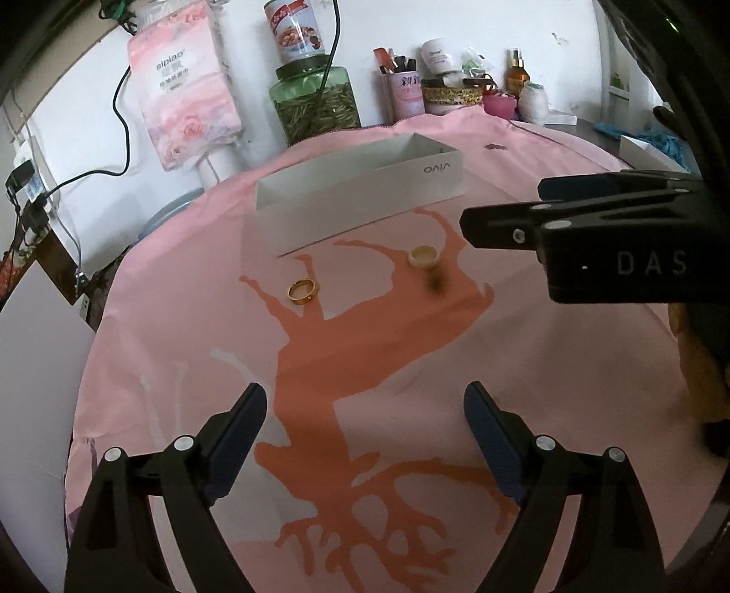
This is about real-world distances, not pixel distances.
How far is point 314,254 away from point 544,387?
18.7 cm

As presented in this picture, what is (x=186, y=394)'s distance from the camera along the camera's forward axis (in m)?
0.152

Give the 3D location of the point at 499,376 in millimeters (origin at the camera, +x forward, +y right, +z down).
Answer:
(123, 65, 33)

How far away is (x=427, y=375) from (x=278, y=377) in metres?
0.081

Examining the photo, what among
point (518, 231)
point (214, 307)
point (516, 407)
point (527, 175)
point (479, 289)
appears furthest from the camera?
point (527, 175)

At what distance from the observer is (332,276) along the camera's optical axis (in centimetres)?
19.9

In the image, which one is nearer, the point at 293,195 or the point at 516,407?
the point at 516,407

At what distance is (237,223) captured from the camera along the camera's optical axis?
0.290 metres

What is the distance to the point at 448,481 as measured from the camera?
0.096 m

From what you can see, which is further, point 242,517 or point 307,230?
point 307,230

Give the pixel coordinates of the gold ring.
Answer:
(301, 291)

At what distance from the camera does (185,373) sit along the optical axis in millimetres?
164

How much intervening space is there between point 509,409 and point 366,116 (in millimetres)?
507

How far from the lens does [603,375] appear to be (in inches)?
4.17

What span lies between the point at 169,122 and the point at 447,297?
0.404 m

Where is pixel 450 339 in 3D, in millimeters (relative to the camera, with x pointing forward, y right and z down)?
(144, 45, 16)

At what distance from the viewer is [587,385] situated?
0.106 meters

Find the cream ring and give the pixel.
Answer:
[424,257]

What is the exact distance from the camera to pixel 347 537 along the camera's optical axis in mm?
87
